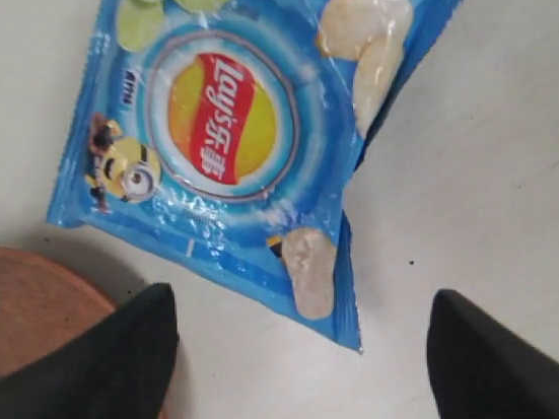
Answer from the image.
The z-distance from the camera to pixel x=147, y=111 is 16.7 cm.
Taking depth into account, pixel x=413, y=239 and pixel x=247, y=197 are 6.5 cm apart.
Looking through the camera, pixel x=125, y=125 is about 17.1 cm away.
